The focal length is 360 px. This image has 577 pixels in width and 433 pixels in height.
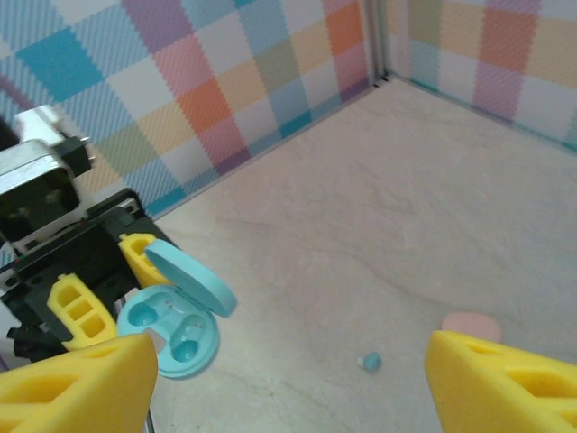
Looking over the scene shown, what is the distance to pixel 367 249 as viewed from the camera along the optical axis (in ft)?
1.726

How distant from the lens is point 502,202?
0.510 m

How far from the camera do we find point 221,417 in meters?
0.430

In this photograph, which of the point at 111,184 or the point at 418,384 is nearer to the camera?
the point at 418,384

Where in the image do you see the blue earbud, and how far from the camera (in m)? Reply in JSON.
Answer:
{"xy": [370, 363], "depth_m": 0.408}

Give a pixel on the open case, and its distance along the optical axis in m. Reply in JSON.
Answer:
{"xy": [177, 335], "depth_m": 0.184}

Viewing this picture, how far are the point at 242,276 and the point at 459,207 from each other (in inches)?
13.68

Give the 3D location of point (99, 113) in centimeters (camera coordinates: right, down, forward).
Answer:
(-32.8, -18.6, 62.4)

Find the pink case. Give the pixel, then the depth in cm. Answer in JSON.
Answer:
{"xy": [470, 324], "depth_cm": 39.5}

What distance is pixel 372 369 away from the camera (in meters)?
0.411

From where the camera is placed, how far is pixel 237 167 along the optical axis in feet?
2.716

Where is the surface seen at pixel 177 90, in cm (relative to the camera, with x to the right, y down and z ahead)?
(-20.2, -24.0, 66.6)

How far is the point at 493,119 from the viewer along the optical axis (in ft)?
2.091

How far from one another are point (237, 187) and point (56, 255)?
0.506m

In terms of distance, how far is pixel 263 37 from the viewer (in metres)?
0.690

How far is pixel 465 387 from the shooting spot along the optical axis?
7.4cm

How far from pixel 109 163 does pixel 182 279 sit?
59.6cm

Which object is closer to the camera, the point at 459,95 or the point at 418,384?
the point at 418,384

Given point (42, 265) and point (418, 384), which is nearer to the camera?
point (42, 265)

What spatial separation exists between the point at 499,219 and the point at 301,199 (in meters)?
0.307
